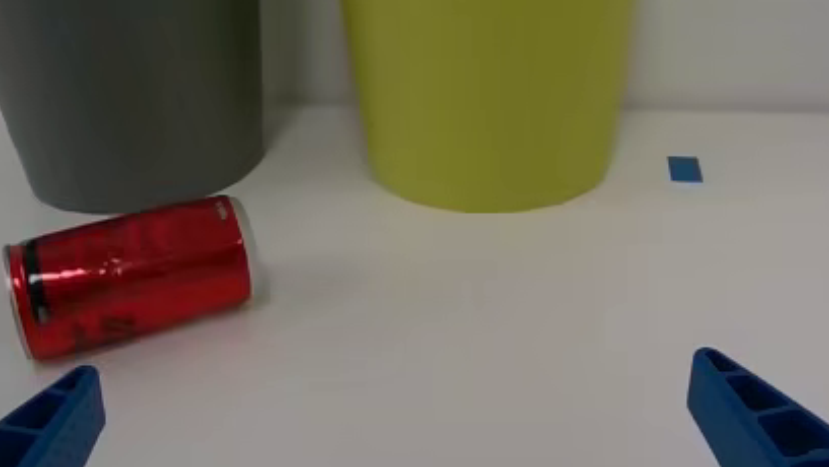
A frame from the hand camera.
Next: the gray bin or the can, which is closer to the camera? the can
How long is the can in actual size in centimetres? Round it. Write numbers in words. ten centimetres
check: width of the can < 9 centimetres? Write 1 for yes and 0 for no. 1
